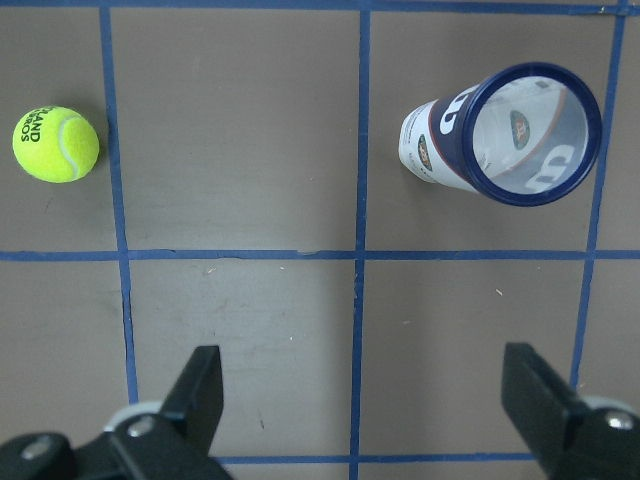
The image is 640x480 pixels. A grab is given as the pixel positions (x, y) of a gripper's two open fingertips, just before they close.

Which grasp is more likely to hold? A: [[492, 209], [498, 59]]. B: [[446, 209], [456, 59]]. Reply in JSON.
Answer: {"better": "A", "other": "slips"}

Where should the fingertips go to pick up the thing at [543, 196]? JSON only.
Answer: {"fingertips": [[504, 210], [513, 57]]}

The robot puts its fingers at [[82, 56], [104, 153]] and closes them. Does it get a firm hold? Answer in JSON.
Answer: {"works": false, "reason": "misses"}

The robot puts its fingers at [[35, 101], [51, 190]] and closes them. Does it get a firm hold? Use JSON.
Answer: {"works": true}

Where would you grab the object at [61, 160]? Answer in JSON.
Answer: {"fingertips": [[53, 94], [66, 193]]}

